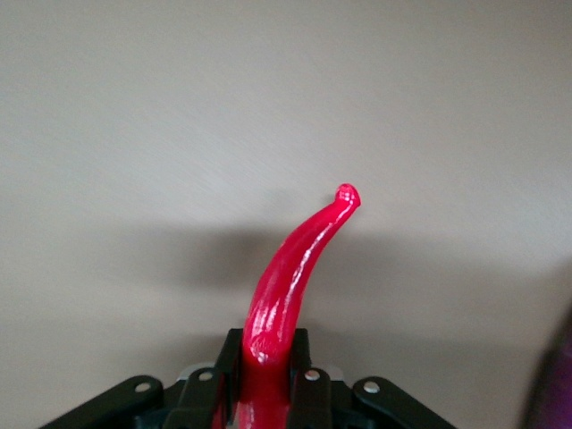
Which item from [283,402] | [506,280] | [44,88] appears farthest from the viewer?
[506,280]

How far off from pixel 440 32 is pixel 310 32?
0.230ft

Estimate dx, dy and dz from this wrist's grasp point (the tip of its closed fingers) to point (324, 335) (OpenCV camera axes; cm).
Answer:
(3.0, 0.0, 2.0)

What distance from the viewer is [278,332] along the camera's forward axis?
139mm

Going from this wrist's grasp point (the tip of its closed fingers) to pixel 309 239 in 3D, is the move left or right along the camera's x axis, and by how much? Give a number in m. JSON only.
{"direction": "right", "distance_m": 0.019}

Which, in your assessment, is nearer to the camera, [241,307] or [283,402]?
[283,402]

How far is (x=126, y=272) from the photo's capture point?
0.575ft

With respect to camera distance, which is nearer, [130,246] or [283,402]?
[283,402]

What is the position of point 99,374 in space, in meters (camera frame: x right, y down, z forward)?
(-0.097, 0.080, 0.176)

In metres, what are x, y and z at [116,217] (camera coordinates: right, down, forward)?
(-0.087, 0.000, 0.174)

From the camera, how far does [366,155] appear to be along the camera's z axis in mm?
183

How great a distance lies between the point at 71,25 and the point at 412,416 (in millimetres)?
219

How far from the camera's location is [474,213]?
188 millimetres

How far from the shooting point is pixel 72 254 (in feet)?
0.568

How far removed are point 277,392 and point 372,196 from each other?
0.106 metres

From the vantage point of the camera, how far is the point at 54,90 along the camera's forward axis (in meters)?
0.170

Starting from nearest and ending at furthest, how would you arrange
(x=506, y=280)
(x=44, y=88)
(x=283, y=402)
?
(x=283, y=402)
(x=44, y=88)
(x=506, y=280)

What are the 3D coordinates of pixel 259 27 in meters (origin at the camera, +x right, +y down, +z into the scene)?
(-0.015, -0.098, 0.177)

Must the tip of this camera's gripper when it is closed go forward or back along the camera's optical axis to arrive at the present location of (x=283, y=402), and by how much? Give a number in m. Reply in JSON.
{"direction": "back", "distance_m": 0.028}

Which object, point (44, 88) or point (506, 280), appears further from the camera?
point (506, 280)

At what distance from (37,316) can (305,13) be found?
206mm

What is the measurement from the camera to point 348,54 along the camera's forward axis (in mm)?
180

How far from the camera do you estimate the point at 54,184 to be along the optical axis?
0.562 ft

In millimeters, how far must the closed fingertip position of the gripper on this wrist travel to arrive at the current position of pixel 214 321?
34

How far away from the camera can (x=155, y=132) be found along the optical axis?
17.4 cm

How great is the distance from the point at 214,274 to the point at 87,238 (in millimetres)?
66
